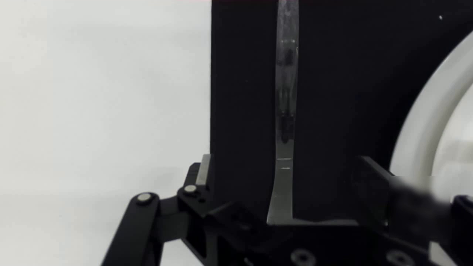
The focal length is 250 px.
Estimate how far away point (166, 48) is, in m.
0.17
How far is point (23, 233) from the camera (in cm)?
21.3
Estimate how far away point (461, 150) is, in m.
0.17
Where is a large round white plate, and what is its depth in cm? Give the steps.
Location: (451, 80)
Edges: (416, 98), (451, 113)
Apparent span = √((451 - 416)² + (113 - 98)²) = 38 px
Physical span ≈ 2.5 cm
Depth = focal length · physical span / apparent span = 250 · 2.5 / 38 = 16.4 cm
